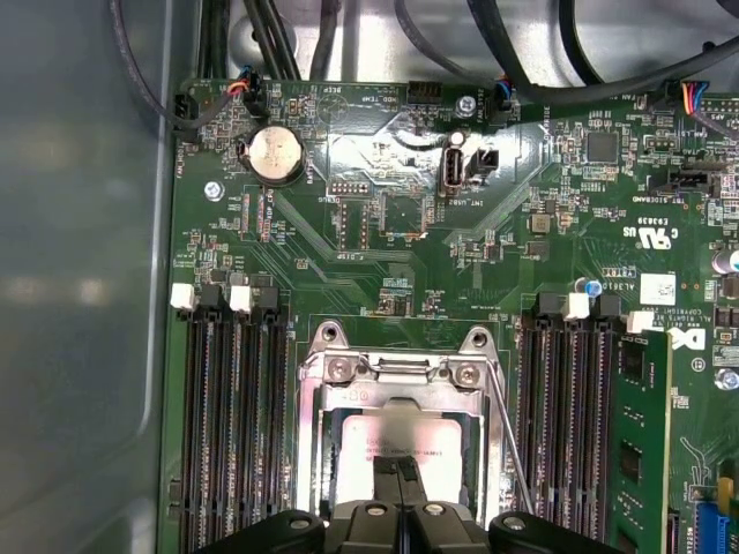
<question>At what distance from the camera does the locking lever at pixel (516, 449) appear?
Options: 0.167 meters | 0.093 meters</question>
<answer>0.167 meters</answer>
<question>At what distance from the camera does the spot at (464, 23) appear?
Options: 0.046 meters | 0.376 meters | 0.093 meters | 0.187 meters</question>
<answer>0.187 meters</answer>
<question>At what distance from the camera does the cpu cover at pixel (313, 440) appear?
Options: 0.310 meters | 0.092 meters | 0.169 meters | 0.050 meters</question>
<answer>0.169 meters</answer>
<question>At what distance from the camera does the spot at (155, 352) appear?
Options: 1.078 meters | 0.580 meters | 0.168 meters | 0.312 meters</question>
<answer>0.168 meters</answer>
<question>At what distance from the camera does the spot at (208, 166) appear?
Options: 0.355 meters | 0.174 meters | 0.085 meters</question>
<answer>0.174 meters</answer>
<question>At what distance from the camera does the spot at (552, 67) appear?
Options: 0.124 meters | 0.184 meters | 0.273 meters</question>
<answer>0.184 meters</answer>
